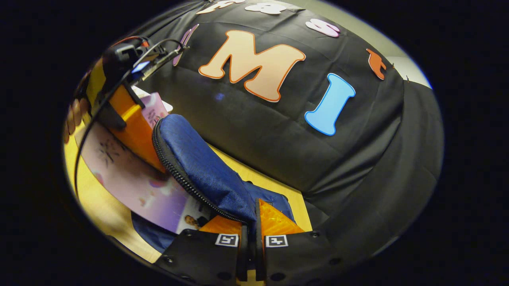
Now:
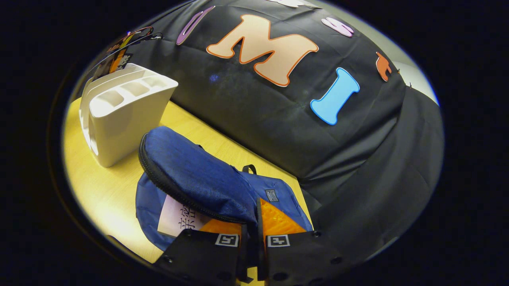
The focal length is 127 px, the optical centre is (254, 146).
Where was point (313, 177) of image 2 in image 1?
[318, 190]
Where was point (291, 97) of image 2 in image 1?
[284, 112]
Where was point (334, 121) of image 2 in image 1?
[332, 131]
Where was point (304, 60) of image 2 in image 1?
[292, 71]
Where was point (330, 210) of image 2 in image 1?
[339, 222]
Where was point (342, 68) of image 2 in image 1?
[333, 73]
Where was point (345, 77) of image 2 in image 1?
[338, 82]
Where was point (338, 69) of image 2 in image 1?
[329, 75]
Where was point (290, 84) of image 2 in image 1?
[282, 98]
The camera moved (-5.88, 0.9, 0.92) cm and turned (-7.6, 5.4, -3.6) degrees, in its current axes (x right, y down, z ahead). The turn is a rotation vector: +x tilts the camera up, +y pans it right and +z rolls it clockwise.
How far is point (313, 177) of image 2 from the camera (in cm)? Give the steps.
Match in image 1: (318, 190)
Lens distortion: too large to triangulate
Depth ≈ 64.1 cm
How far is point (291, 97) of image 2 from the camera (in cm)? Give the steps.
Match in image 1: (284, 112)
Lens distortion: too large to triangulate
Depth ≈ 45.3 cm
